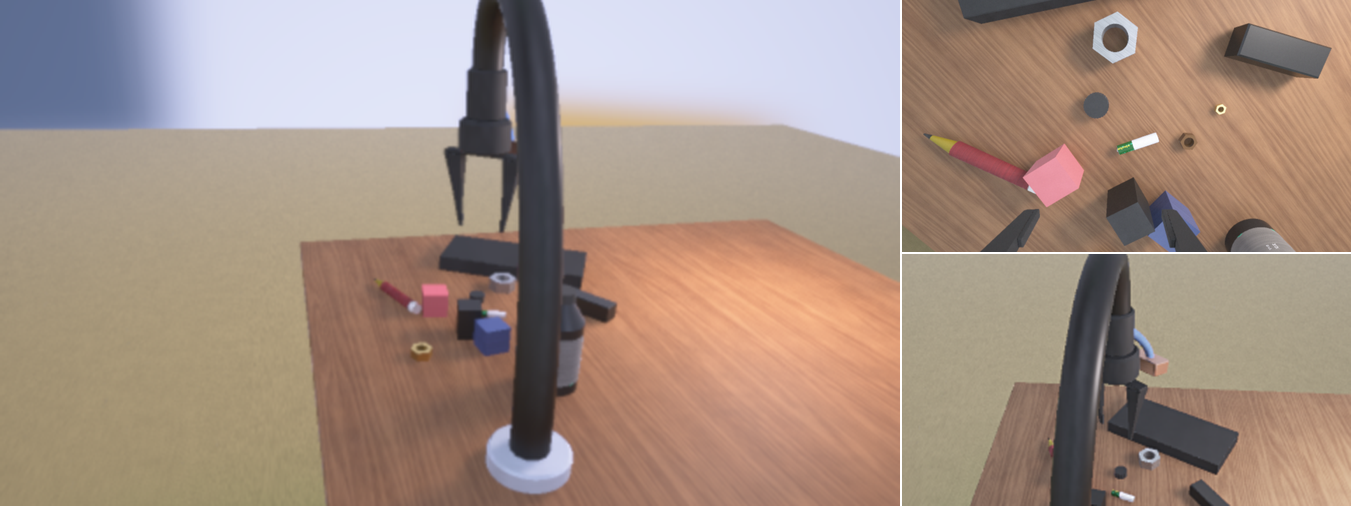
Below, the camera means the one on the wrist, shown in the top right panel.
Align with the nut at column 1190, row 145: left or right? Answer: Right, as far as I can tell.
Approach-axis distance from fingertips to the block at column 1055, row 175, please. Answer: The block at column 1055, row 175 is 3.8 in ahead.
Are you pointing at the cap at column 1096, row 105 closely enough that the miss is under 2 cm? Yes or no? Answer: No
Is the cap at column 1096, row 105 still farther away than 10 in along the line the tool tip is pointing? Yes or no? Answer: No
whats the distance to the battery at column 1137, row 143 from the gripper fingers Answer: 5.1 in, roughly.
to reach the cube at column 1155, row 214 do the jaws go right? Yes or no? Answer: Yes
